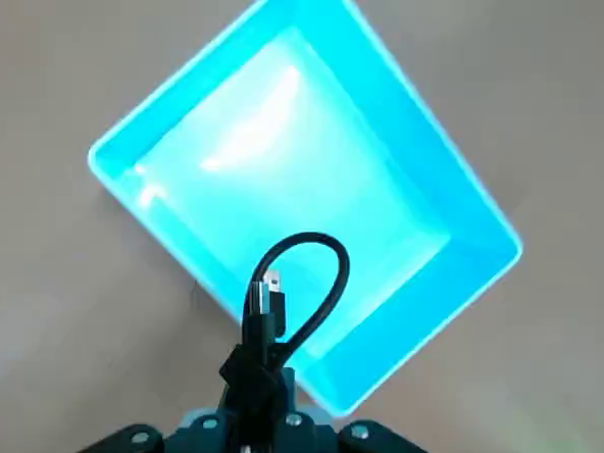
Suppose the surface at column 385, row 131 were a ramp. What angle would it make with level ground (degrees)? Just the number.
85
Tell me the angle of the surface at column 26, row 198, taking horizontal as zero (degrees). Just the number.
0
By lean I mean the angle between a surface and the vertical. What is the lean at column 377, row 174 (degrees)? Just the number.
87
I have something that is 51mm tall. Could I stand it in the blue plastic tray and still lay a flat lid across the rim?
Yes.
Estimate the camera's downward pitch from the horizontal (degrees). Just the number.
78
